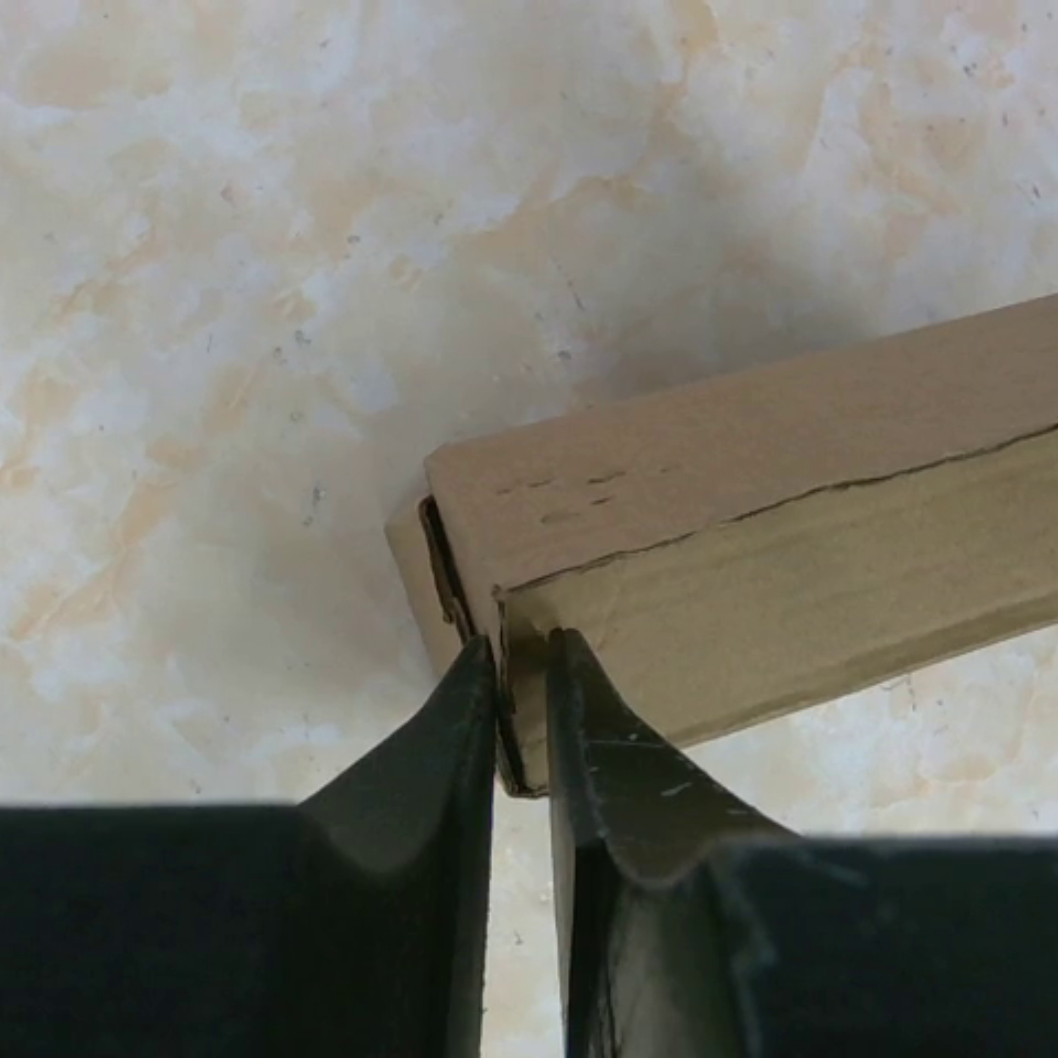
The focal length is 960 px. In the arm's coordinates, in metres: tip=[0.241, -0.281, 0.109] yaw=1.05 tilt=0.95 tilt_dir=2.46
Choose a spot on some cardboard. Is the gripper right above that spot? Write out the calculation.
Cardboard: pixel (988, 486)
Going straight down, the gripper lands at: (519, 650)
Error right in the picture ~ 0.089 m
Error up in the picture ~ 0.029 m
Picture right, in the arm's axes = (cos(yaw), sin(yaw)) = (cos(1.05), sin(1.05)) = (0.498, 0.867)
Picture up, in the arm's axes = (-sin(yaw), cos(yaw)) = (-0.867, 0.498)
Move = error right * picture right + error up * picture up = 0.089 * (0.498, 0.867) + 0.029 * (-0.867, 0.498) = (0.019, 0.092) m
Goal = tip + move = (0.241, -0.281) + (0.019, 0.092) = (0.260, -0.189) m
Length of the move = sqrt(0.019**2 + 0.092**2) = 0.094 m
Lined up (within 0.02 m)? 0.094 >= 0.02, so no
